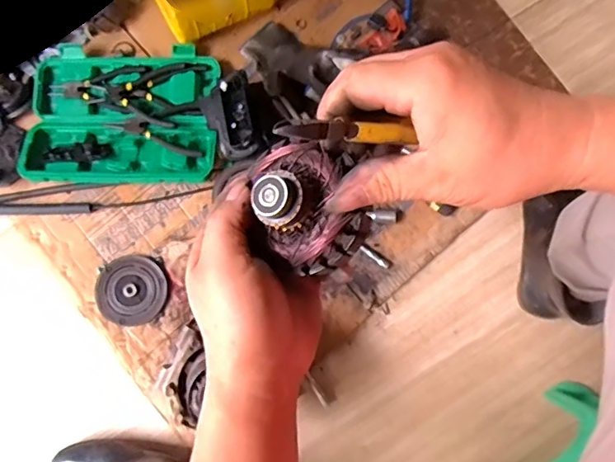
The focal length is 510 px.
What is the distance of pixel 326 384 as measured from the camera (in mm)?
752

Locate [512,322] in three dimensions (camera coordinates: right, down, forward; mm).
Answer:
(309, 139, 773)

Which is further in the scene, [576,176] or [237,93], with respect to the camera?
[237,93]

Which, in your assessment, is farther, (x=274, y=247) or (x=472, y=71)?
(x=274, y=247)

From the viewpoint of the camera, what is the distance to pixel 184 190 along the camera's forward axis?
2.690ft

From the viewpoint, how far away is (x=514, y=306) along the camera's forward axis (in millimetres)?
778

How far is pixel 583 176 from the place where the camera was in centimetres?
24.1

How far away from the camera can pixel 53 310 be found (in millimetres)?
2052

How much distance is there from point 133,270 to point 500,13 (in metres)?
0.73

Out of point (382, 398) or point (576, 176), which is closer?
point (576, 176)

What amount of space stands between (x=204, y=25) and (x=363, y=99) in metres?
0.65

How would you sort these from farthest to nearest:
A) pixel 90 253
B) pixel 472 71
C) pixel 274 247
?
pixel 90 253 > pixel 274 247 > pixel 472 71

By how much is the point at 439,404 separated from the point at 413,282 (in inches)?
7.16

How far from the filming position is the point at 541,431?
74.3 centimetres

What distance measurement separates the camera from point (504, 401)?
75.3 cm

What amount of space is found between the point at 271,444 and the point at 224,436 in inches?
1.05

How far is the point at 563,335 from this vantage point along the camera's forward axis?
2.506ft

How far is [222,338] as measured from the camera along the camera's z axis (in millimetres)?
265

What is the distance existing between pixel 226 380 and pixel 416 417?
0.56m

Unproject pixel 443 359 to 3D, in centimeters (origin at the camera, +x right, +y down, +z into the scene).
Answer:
(20.3, 19.1, 76.2)

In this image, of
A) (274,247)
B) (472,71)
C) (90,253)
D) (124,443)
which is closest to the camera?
(472,71)

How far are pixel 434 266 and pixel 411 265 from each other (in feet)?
0.12

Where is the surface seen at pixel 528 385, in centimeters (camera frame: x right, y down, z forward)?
(32.7, 22.8, 75.6)
